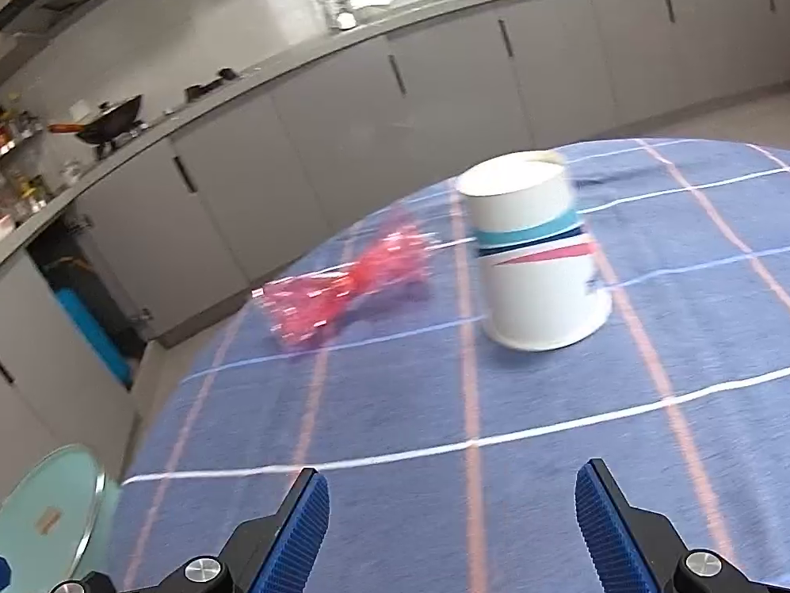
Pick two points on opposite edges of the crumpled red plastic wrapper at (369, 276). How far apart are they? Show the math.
Actual size: about 11.5 cm
Edge pixels: (272, 321), (432, 248)
Apparent size = sqrt((432 - 272)^2 + (321 - 248)^2) = 176 px
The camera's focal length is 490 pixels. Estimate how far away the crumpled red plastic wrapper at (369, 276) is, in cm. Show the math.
Distance = focal length * actual size / apparent size = 490 * 11.5 / 176 = 32.0 cm
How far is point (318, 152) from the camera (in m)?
1.582
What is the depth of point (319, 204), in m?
1.695
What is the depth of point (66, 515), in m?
0.372
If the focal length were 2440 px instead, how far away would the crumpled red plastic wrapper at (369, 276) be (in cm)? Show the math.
Distance = focal length * actual size / apparent size = 2440 * 11.5 / 176 = 159.4 cm
